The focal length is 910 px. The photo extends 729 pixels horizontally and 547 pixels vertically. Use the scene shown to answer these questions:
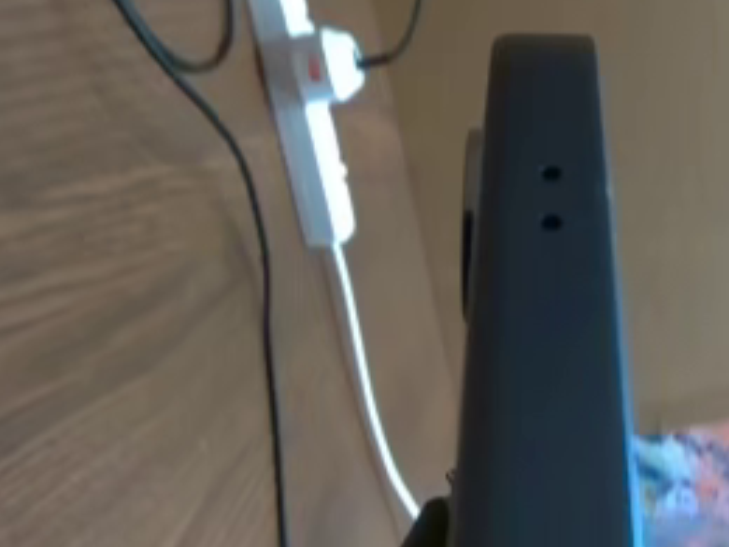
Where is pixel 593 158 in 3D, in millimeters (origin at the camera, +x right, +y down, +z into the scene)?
(24, -12, 93)

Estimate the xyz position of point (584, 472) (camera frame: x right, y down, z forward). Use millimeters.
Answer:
(17, 16, 70)

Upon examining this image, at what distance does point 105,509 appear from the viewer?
40.1cm

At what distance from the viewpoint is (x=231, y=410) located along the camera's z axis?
52.3 cm

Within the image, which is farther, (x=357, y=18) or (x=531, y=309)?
(x=357, y=18)

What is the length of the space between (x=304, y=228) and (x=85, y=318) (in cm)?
28.4

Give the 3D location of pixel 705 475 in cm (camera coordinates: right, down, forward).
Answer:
(42.2, 25.2, 109.0)

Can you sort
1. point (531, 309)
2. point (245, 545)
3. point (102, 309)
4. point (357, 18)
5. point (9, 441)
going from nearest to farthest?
point (531, 309) < point (9, 441) < point (102, 309) < point (245, 545) < point (357, 18)

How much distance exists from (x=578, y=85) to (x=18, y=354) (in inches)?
12.00

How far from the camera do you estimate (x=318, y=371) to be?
66.3cm

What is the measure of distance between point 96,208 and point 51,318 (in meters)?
0.062

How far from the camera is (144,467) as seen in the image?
0.432 m

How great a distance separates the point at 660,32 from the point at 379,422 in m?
0.536

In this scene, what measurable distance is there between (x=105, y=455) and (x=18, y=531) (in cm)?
6.1

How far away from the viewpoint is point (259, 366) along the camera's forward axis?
57.0 centimetres

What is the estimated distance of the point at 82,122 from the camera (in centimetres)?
42.6

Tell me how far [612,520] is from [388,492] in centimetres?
72.6

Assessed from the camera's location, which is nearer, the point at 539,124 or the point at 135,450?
the point at 539,124

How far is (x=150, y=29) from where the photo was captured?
497 millimetres

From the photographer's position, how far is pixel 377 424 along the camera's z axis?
75.9cm

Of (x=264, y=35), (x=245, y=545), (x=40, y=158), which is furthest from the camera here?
(x=264, y=35)

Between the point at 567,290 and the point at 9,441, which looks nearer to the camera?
the point at 567,290

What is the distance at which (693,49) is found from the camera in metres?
0.965
